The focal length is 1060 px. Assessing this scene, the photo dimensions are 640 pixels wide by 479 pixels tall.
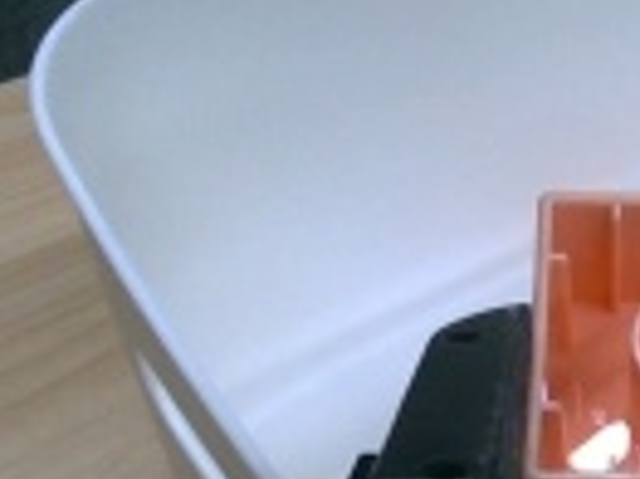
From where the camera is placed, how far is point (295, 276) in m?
0.303

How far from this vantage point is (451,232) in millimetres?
329

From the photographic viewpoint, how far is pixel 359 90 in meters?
0.269

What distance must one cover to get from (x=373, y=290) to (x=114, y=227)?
0.350 feet

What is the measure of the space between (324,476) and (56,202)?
5.35 inches

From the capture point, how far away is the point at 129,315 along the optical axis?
188mm

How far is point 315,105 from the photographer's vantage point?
0.867ft

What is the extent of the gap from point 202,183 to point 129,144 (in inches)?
1.04

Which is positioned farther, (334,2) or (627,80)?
(627,80)

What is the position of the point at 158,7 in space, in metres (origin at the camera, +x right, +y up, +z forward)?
(-0.029, 0.044, 0.221)

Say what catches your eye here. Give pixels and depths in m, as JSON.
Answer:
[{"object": "bin", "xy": [290, 65], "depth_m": 0.251}]

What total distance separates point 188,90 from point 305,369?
0.358ft

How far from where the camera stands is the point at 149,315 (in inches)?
6.57

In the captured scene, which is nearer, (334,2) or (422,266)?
(334,2)

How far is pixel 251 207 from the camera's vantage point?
0.274m

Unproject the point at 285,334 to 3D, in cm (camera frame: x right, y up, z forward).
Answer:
(-0.9, -2.8, 31.5)

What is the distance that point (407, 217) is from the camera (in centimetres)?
31.3
